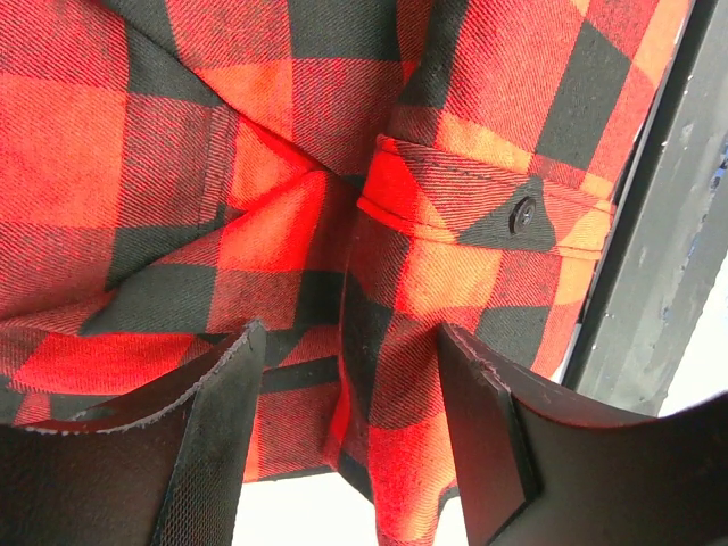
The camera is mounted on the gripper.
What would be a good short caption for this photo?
Gripper over a checked shirt
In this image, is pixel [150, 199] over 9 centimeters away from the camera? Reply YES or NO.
YES
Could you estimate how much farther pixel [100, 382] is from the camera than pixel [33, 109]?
2.7 centimeters
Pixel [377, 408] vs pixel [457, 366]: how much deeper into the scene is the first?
2.5 centimeters
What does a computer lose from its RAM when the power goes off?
The data stored in it
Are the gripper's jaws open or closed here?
Open
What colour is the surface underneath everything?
White
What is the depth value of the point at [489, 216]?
13.8 centimeters
